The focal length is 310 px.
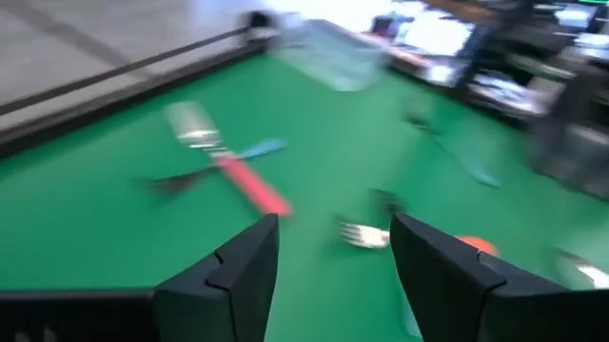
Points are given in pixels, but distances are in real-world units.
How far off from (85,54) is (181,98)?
198.6cm

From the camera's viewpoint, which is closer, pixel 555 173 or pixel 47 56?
pixel 555 173

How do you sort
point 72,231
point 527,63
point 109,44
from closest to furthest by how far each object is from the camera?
point 72,231 → point 527,63 → point 109,44

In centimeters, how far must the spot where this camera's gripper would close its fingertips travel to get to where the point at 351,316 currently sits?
18.2

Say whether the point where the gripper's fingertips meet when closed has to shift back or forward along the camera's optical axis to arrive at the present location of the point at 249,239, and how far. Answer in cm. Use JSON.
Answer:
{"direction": "back", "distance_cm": 2.7}

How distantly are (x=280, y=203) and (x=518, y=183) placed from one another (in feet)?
1.285

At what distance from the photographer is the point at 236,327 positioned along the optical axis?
0.062 meters

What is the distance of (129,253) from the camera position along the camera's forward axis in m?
0.251

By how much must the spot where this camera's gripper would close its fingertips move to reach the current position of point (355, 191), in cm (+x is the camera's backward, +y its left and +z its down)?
(-26.2, -4.7, 0.2)

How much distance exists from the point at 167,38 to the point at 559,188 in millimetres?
2515

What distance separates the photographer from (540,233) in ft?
1.309

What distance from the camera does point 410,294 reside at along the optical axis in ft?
0.299

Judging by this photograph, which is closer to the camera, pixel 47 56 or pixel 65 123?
pixel 65 123

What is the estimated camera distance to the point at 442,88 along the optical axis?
65.6cm

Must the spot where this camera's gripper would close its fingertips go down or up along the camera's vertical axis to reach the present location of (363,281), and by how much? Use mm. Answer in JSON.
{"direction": "down", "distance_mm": 81}

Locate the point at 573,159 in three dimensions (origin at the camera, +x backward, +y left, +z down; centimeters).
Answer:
(-48.8, -42.6, -2.4)

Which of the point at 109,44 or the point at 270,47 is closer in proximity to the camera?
the point at 270,47

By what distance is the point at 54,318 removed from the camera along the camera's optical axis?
0.118ft

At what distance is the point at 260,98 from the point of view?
46.9cm

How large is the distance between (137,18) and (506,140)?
2.753 metres

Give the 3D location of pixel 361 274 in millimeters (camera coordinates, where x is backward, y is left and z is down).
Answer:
(-291, -51, 94)

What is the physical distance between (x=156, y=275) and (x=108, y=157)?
5.87 inches

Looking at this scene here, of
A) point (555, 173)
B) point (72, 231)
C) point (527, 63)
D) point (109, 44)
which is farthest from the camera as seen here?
point (109, 44)

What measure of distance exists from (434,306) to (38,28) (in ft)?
9.028

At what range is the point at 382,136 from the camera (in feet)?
1.561

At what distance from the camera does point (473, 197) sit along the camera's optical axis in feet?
1.380

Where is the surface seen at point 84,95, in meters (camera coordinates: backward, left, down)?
(-1.598, 1.170, -0.413)
